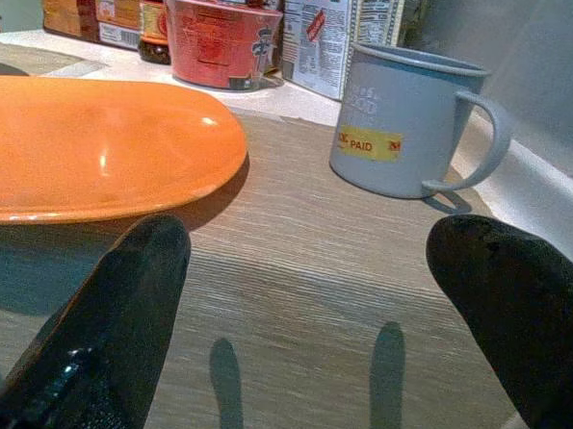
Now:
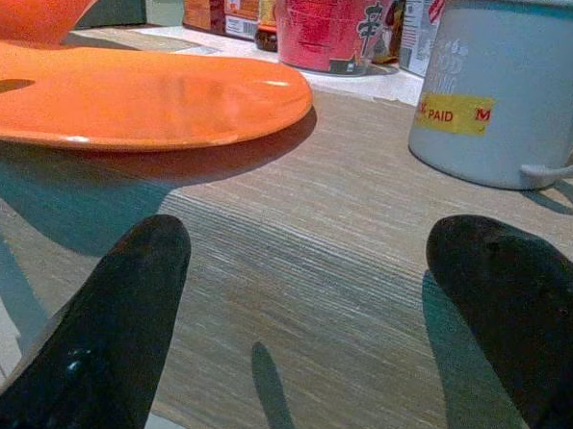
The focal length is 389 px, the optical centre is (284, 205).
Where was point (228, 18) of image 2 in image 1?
[102, 26]
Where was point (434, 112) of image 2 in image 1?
[356, 142]
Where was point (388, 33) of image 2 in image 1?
[271, 47]
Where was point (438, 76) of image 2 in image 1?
[356, 114]
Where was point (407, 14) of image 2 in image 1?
[287, 31]
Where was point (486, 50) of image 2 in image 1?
[395, 99]
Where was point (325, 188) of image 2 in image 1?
[288, 219]
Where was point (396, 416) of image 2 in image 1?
[369, 390]
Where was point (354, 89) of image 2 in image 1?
[260, 108]
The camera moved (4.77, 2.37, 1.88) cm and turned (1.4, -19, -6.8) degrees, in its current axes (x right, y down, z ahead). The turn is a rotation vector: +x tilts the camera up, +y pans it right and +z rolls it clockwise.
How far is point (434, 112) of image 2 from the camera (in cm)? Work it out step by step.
Same point in image 1: (356, 142)
Lens distortion: small
With the camera's turn undone = (356, 142) rotated by (-1.4, 19, 6.8) degrees = (511, 163)
Shift in x = 511 - 434 = 77 px
Pixels from centre = 511 - 284 = 227 px
Depth = (focal length * move right - pixels from centre * move ahead) / shift = (389 * 4.77 - 227 * 1.88) / 77 = (1855.53 - 426.76) / 77 = 1428.77 / 77 = 18.6 cm
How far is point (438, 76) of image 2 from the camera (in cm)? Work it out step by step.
Same point in image 1: (356, 114)
Lens distortion: small
With the camera's turn undone = (356, 114) rotated by (-1.4, 19, 6.8) degrees = (515, 131)
Shift in x = 515 - 438 = 77 px
Pixels from centre = 515 - 284 = 231 px
Depth = (focal length * move right - pixels from centre * move ahead) / shift = (389 * 4.77 - 231 * 1.88) / 77 = (1855.53 - 434.28) / 77 = 1421.25 / 77 = 18.5 cm
